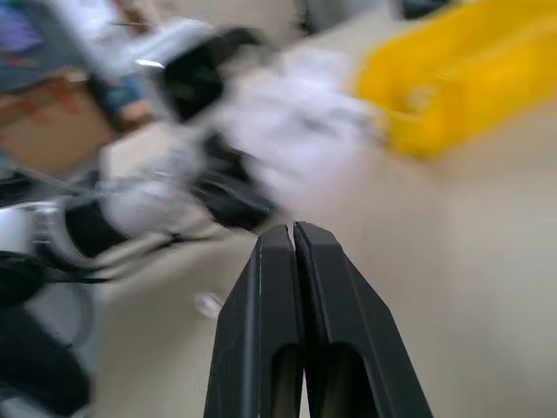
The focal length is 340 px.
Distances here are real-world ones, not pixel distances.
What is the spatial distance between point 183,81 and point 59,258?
0.662 feet

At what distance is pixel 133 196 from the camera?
0.30 m

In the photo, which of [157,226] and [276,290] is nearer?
[276,290]

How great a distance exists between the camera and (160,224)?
0.32 m

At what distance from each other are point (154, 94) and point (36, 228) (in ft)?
0.63

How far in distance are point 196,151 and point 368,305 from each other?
23.1 cm

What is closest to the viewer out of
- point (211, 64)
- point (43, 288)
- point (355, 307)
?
point (355, 307)

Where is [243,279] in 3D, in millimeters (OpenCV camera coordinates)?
(-6, 15, 71)

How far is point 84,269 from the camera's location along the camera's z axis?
32.8cm

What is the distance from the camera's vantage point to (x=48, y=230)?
304mm

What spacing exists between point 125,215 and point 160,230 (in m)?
0.04

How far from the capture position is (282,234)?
83mm

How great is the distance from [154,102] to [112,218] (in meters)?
0.13

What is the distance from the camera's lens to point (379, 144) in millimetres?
396

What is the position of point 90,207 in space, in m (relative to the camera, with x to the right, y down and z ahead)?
(-0.163, -0.001, 0.308)

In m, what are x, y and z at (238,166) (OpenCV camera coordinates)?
(-0.025, -0.032, 0.260)

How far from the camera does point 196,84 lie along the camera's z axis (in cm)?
22.9

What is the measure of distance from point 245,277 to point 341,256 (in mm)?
21

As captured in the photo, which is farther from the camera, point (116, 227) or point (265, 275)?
point (116, 227)

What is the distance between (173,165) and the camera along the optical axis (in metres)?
0.30

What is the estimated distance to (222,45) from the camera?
0.757ft

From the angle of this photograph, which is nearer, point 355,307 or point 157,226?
point 355,307

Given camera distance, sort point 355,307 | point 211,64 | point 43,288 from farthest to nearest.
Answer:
point 43,288 → point 211,64 → point 355,307
